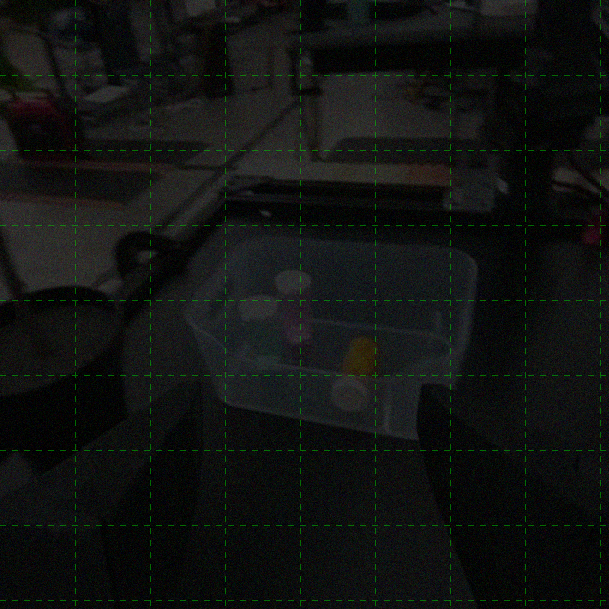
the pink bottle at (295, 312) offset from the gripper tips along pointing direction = 329 millimeters
